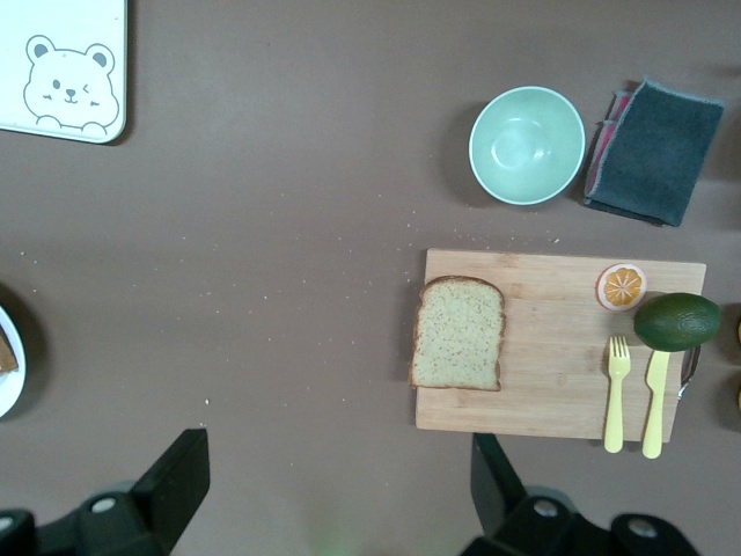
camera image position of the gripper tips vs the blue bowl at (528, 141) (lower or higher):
Lower
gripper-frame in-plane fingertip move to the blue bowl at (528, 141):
Right 7.4 inches, up 6.9 inches
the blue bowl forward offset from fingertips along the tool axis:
14.1 inches
